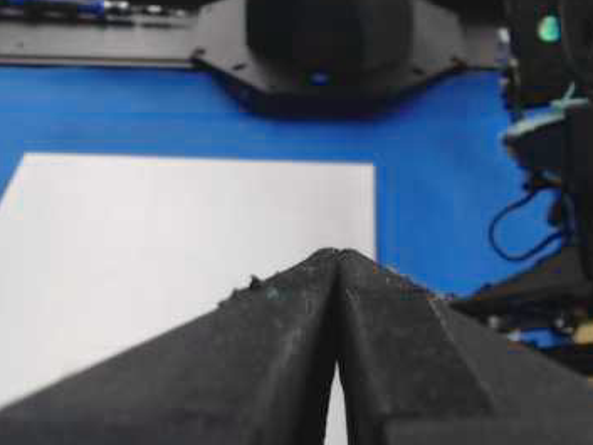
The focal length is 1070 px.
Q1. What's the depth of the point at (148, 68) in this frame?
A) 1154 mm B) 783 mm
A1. B)

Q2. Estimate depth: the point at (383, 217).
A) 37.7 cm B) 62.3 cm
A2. B)

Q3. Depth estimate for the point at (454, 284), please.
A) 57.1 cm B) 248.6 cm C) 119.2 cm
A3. A)

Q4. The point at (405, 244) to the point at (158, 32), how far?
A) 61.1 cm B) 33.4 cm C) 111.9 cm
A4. B)

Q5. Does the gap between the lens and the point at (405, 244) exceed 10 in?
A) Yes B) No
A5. A)

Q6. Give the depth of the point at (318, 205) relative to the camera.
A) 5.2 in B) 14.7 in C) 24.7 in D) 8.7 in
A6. C)

